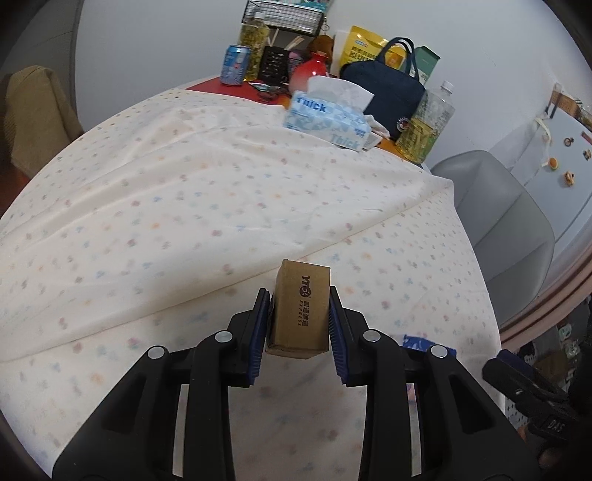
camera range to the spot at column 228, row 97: 39 cm
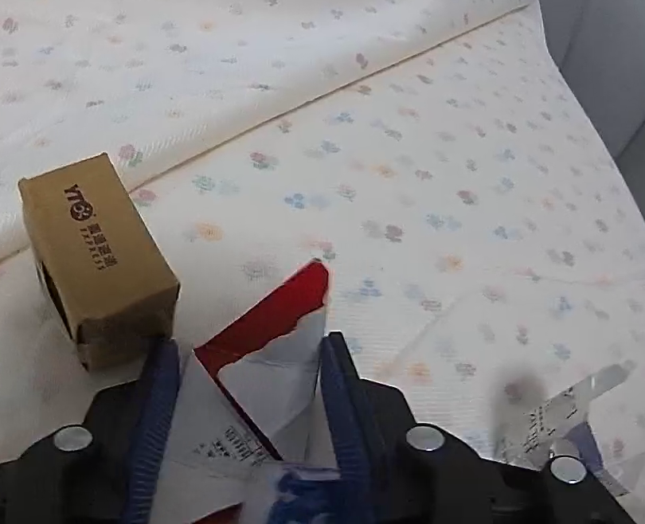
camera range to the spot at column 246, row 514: 10 cm
